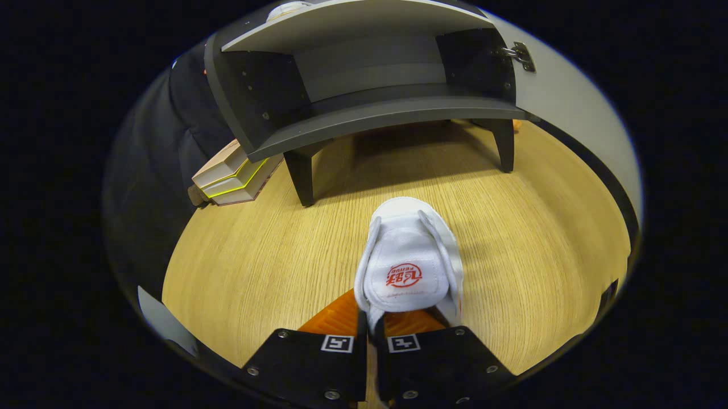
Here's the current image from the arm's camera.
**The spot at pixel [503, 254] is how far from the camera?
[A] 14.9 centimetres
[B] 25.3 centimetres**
[A] 14.9 centimetres

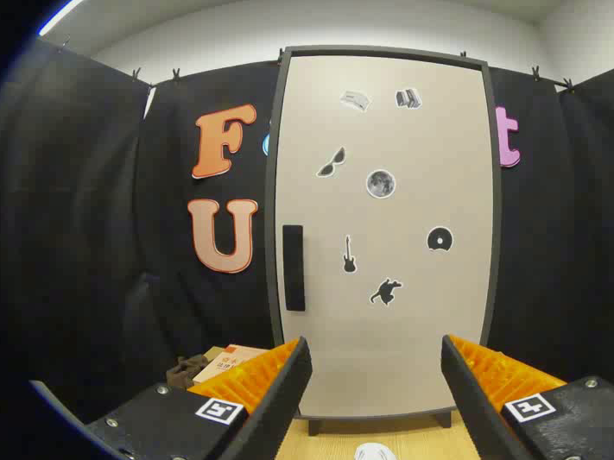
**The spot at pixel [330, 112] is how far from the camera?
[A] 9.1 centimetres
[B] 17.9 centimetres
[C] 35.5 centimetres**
[C] 35.5 centimetres

